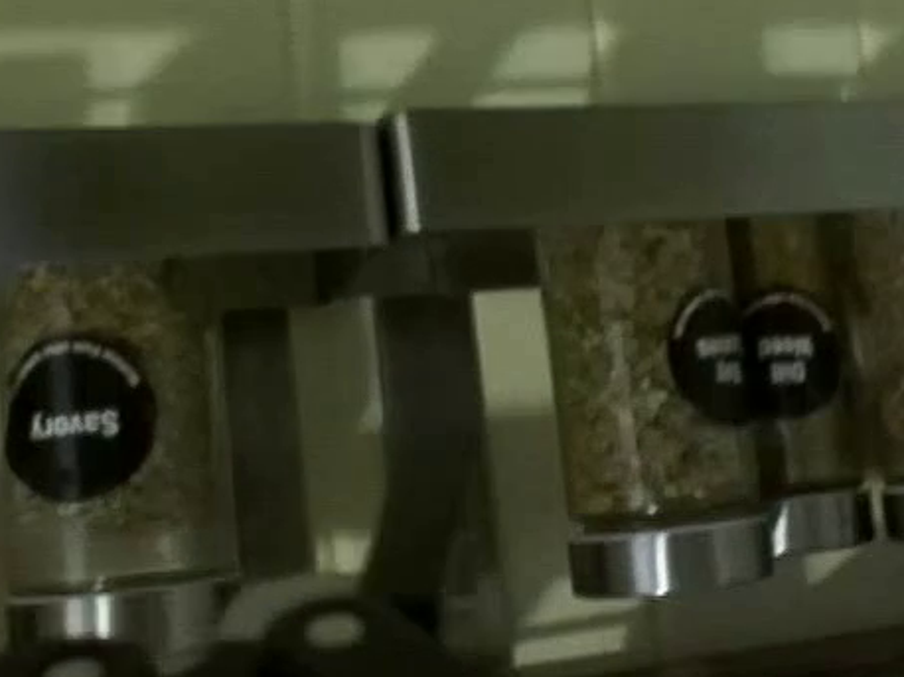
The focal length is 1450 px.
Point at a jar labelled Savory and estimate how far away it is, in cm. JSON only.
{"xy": [111, 379], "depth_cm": 27.4}
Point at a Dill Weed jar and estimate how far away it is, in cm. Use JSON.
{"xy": [646, 350], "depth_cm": 31.0}
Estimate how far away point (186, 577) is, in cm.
27.9
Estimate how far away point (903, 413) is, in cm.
34.7
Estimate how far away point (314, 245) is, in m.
0.280
